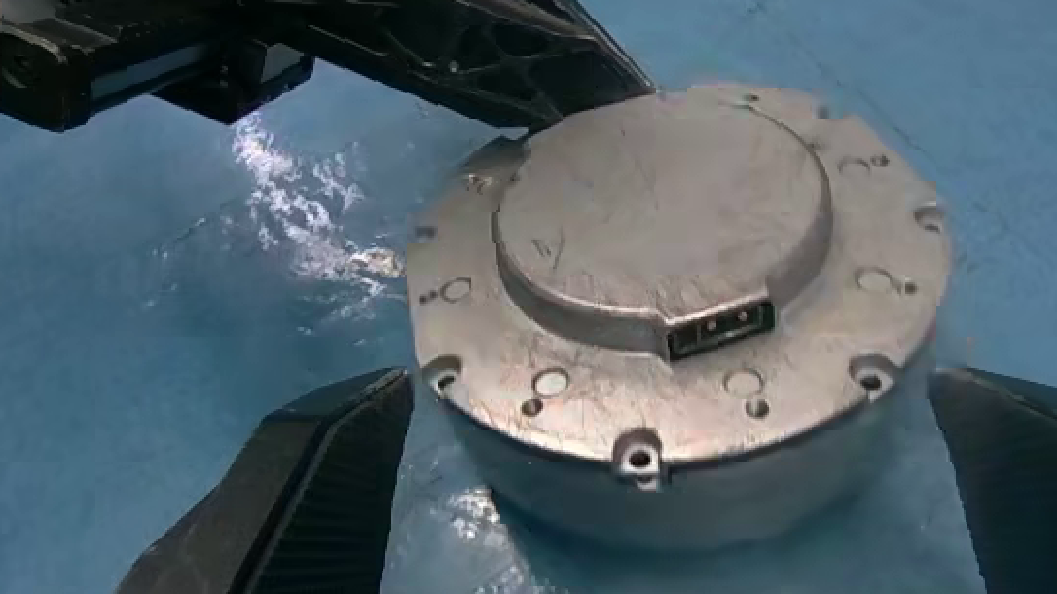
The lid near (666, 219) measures 0.081 metres across.
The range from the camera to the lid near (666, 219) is 0.123 metres.
